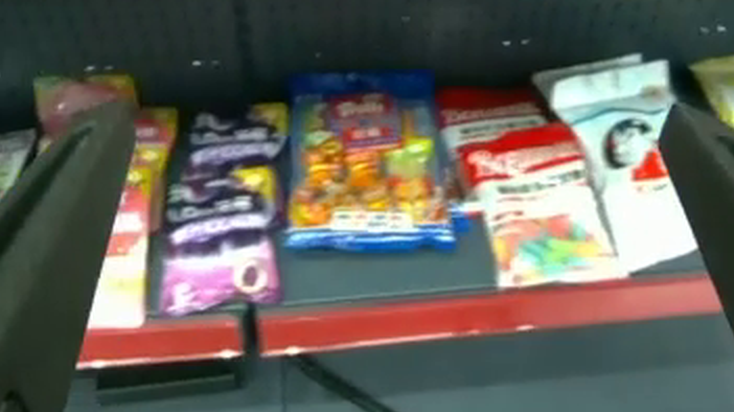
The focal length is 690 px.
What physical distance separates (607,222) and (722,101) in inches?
9.38

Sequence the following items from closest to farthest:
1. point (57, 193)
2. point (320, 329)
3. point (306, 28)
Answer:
1. point (57, 193)
2. point (320, 329)
3. point (306, 28)

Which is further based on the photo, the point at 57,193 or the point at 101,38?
the point at 101,38

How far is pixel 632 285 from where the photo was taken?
656 millimetres

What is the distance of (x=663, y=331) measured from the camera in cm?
105.5

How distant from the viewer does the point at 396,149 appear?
70.5 centimetres

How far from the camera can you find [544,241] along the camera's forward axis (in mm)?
658

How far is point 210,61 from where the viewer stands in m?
0.751

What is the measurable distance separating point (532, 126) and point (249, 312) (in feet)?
1.175

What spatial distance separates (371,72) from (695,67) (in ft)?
1.296

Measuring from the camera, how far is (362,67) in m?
0.779

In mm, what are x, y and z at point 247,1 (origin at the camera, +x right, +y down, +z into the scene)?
(-123, -212, 694)

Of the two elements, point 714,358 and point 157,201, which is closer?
point 157,201

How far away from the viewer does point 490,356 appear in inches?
40.34

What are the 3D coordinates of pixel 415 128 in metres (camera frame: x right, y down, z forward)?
(0.051, -0.082, 0.727)

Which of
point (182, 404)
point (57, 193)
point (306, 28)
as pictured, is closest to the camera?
point (57, 193)

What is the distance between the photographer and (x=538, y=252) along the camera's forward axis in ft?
2.147

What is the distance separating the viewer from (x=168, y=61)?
2.441 feet

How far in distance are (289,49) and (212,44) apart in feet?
0.276

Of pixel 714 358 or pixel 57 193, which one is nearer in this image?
pixel 57 193

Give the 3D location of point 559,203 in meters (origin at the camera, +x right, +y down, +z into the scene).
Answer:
(0.185, -0.002, 0.669)

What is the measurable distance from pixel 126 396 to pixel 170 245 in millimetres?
387

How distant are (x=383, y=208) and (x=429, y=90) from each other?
0.181m
